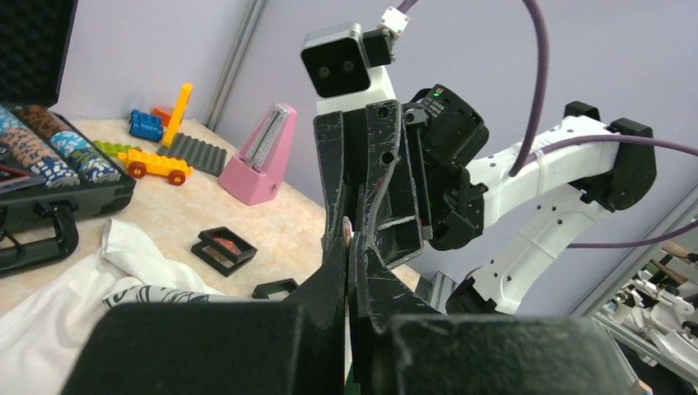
> What is the depth value of the point at 669,231? Answer in cm. Round it. Tell me briefly.
Close to 70cm.
> depth from camera for the point at 630,198
Answer in cm. Round it. Answer in a sentence.
Its depth is about 43cm.
> quick q: the point at 100,364 farther from cam than the point at 664,177? True or false?
False.
> Let me check the distance from the point at 606,83 to the point at 23,187. Answer in cm. Round it. Tell me briefly.
~94cm
> Is the point at 23,187 further back in the scene than the point at 143,110? True or false?
False.
> I'd like the distance from the camera to the point at 606,83. Answer in cm. Round it. Answer in a sentence.
It's 70cm away.
> Now find how far the point at 664,177 is from the point at 143,110. Answer in cm. Round it. Tell me briefly.
Approximately 110cm.
